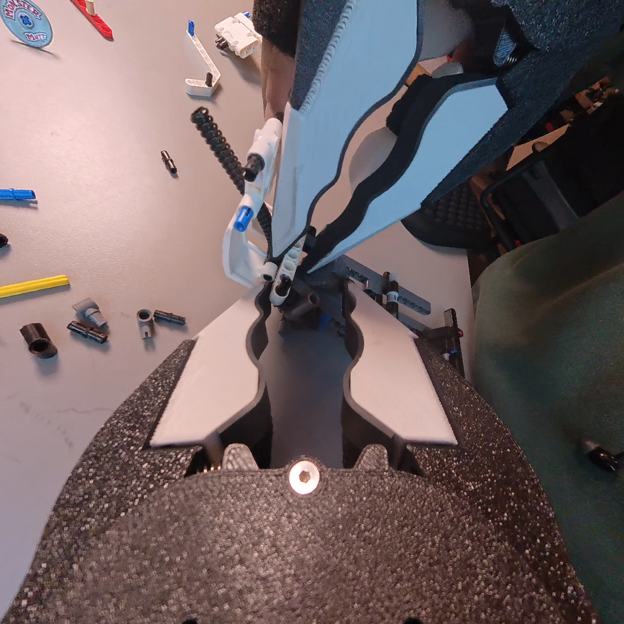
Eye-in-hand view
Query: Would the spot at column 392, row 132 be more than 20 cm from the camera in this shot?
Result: No.
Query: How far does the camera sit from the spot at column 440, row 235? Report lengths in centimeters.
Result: Around 31.0 cm.
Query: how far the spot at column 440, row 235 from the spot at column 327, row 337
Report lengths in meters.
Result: Around 0.211 m.
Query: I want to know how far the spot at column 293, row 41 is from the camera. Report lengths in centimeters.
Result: Around 8.7 cm.
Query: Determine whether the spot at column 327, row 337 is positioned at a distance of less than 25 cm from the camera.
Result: Yes.
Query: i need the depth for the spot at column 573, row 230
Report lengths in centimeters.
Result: Around 24.9 cm.
